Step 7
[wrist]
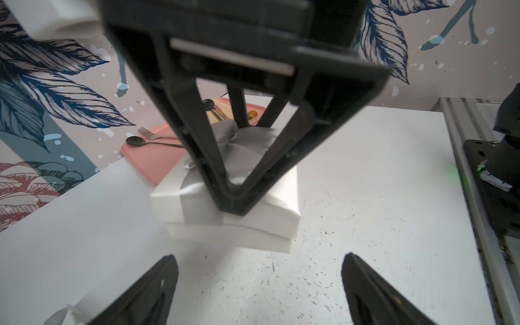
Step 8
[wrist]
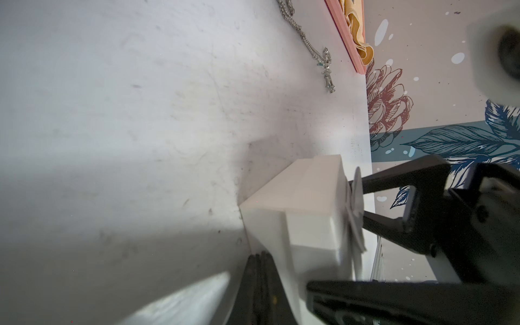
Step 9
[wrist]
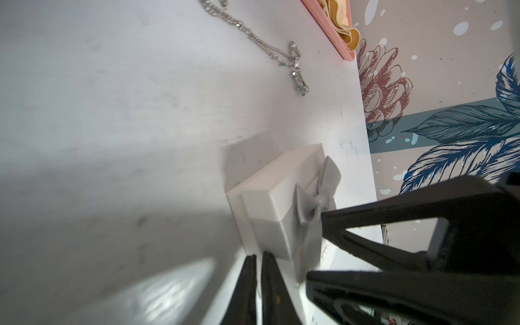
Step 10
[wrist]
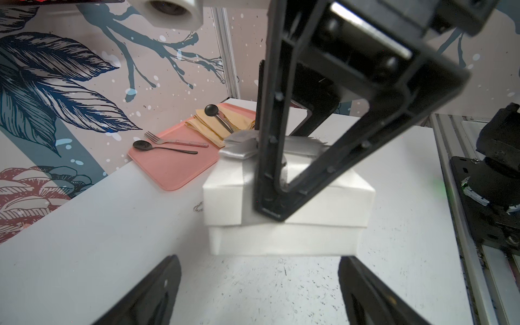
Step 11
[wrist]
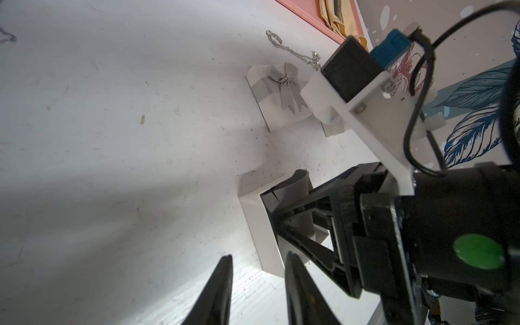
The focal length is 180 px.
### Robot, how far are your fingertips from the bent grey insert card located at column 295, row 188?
It measures 78 mm.

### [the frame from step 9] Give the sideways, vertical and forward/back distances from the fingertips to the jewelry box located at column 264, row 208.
Should be 2 mm to the right, 29 mm up and 5 mm forward.

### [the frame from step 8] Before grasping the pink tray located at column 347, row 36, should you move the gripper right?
yep

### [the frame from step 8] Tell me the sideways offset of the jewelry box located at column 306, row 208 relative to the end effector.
Estimate: 20 mm to the right.

